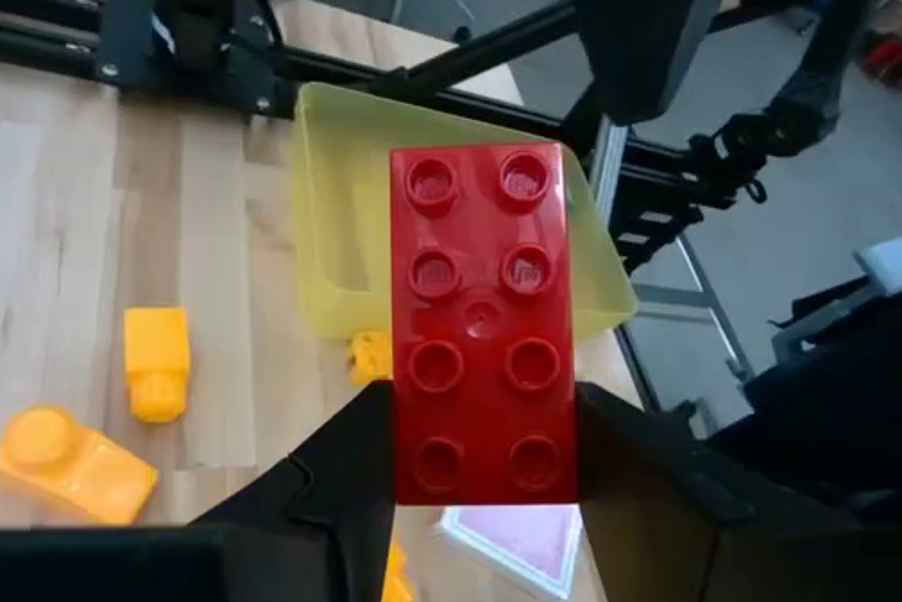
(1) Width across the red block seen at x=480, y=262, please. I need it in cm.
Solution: about 3.1 centimeters
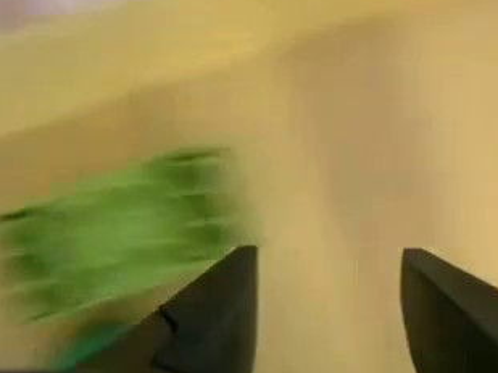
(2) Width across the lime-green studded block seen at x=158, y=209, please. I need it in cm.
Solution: about 3.5 centimeters
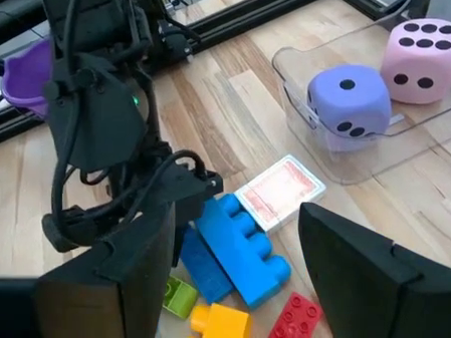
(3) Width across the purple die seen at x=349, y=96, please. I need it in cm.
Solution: about 7.9 centimeters
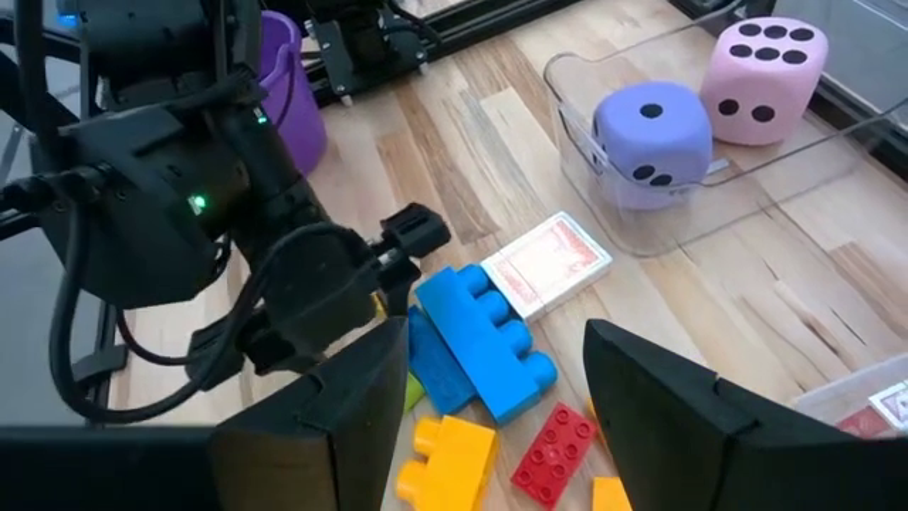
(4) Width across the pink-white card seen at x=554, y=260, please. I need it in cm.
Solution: about 8.9 centimeters
